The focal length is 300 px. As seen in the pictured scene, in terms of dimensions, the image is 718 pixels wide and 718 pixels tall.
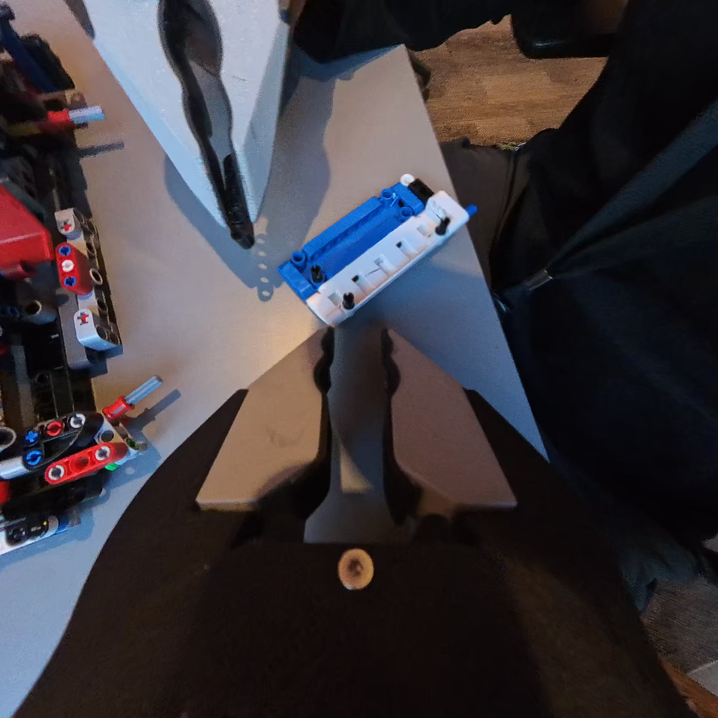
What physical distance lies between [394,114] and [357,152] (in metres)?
0.041

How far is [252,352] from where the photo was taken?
0.154 m

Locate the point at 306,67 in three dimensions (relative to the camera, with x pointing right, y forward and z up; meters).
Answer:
(-0.035, 0.201, 0.195)

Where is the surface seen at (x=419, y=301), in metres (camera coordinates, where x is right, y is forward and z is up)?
(0.034, 0.169, 0.032)

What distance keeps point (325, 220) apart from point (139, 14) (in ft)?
0.325

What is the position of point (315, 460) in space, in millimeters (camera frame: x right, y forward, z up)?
(-11, 72, -24)

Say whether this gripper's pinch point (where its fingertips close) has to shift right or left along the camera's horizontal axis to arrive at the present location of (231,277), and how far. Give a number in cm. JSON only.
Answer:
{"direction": "left", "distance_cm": 6.9}

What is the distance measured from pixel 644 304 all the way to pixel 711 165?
0.209 ft

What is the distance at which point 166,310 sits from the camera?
0.510ft

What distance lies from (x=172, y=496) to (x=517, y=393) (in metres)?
0.158

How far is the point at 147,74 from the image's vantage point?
101 millimetres

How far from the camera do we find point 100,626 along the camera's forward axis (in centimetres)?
4.7

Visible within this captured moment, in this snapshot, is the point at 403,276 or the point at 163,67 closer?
the point at 163,67

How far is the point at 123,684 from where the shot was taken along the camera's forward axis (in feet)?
0.128

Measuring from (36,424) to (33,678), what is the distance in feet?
0.320

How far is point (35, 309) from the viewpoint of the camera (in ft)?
0.437

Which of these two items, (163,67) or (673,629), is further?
(673,629)

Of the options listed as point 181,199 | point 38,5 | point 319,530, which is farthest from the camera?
point 38,5

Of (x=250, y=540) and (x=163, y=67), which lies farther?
(x=163, y=67)

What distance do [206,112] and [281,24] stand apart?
0.200ft

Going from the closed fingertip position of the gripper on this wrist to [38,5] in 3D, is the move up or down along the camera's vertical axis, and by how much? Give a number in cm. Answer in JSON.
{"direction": "up", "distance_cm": 21.1}

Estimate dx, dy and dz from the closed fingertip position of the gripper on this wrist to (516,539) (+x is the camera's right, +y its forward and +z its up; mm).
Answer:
(30, -95, -49)

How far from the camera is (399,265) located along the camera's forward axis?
6.43 inches

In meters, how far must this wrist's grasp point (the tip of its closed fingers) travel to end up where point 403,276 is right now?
0.046

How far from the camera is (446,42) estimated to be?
1.161 meters

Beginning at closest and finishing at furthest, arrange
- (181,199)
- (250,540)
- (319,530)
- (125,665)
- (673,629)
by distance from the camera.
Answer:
(125,665)
(250,540)
(319,530)
(181,199)
(673,629)

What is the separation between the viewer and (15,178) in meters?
0.139
